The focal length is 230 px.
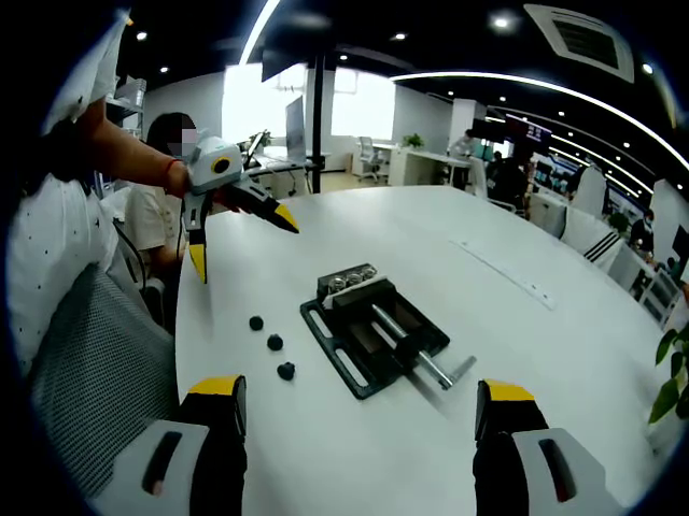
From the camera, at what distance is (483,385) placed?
8.8cm

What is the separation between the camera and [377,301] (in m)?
0.269

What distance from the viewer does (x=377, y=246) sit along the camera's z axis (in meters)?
0.454

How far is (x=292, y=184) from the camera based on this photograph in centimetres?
118.9

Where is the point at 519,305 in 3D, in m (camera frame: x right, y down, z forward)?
(0.289, 0.060, 0.319)

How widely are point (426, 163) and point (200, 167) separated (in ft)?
12.050

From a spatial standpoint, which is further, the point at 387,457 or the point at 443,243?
the point at 443,243

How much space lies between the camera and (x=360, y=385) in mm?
209

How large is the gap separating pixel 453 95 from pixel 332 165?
3129 mm

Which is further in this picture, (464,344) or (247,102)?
(247,102)

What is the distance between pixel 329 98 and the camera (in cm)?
341.5

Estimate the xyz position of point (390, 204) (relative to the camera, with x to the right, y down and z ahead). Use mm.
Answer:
(116, -210, 692)

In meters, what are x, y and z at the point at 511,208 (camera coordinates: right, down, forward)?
(1.438, -0.577, 1.659)

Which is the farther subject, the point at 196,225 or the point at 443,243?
the point at 443,243

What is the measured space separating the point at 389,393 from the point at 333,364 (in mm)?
67

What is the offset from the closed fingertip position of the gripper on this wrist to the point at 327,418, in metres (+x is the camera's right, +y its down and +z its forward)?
(-0.028, 0.075, 0.054)

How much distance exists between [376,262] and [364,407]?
10.21 inches

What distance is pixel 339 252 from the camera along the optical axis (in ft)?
1.403

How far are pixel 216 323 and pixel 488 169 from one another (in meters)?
2.271

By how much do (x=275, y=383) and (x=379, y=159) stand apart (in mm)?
4016

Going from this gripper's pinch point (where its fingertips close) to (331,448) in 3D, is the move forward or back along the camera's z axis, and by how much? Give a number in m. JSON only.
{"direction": "forward", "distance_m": 0.029}

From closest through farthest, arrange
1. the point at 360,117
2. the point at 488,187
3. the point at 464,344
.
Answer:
the point at 464,344, the point at 488,187, the point at 360,117

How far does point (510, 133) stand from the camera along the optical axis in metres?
1.678

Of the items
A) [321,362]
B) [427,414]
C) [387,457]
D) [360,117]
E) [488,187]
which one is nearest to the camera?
[387,457]

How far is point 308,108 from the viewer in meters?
3.284

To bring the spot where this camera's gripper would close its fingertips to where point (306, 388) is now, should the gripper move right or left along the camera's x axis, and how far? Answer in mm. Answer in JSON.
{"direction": "left", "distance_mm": 51}

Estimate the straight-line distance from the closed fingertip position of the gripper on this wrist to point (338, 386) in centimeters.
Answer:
10.3
